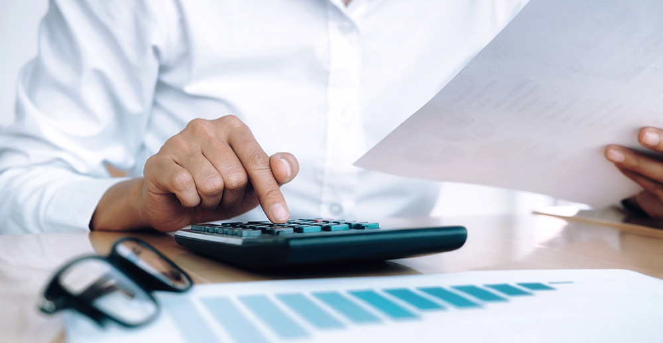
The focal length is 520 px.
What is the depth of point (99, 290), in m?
0.267
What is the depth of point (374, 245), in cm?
38.8
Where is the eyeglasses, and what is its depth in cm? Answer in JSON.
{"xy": [116, 284], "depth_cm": 27.7}
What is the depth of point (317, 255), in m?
0.368
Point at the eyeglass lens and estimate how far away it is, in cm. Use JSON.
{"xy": [109, 291], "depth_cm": 27.3}
